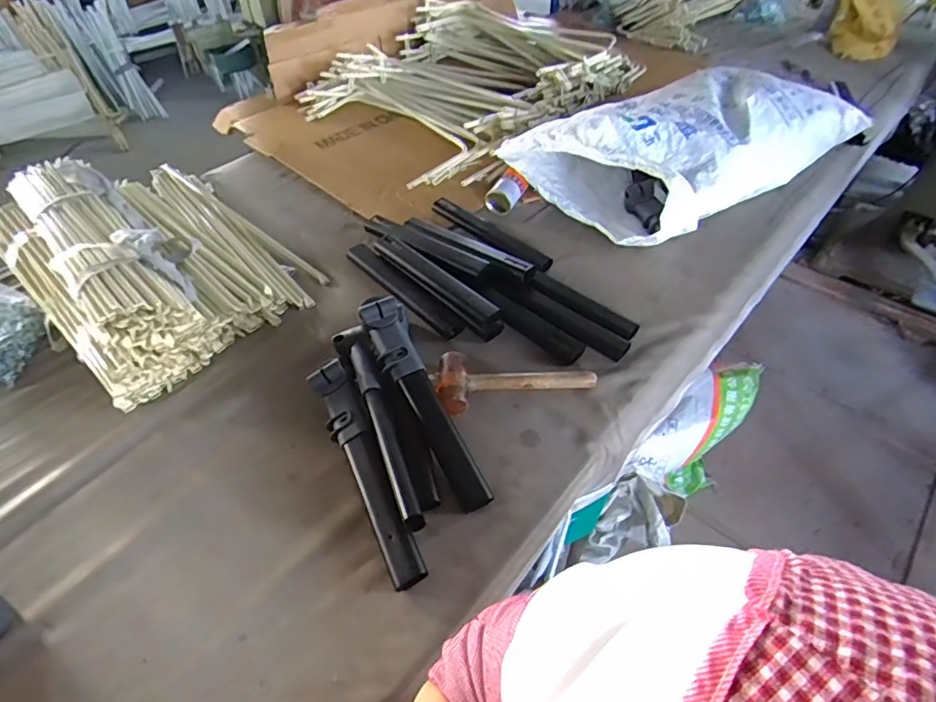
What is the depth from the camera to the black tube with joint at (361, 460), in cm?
76.4
